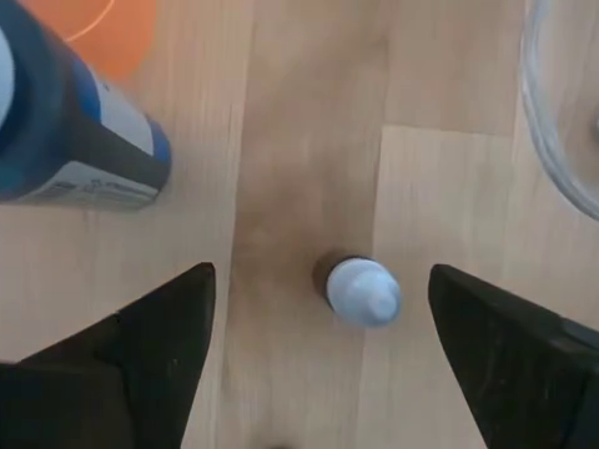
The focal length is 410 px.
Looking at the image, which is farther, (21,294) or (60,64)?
(21,294)

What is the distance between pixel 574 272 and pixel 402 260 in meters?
0.063

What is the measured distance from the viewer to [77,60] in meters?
0.071

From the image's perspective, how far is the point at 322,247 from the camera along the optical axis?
5.51 inches

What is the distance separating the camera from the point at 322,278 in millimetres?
140

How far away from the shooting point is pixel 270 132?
0.453 ft

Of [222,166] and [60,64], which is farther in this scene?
[222,166]

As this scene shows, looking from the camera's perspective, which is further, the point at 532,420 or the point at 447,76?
the point at 447,76

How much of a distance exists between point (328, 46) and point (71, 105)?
0.321 feet

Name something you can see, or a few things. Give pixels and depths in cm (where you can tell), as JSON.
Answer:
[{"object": "tiny white-capped bottle", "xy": [363, 289]}, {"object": "blue bottle", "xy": [0, 119], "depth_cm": 5.2}]

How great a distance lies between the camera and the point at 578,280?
14.8cm

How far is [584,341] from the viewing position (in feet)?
0.227

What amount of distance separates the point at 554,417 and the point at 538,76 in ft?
0.405

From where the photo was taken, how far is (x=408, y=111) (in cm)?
14.2

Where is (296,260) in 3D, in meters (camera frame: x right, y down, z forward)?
(-0.001, 0.012, 0.139)

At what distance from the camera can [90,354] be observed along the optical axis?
0.060 metres

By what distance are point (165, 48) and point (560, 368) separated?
139 millimetres

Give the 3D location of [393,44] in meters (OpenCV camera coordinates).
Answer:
(0.033, -0.063, 0.142)
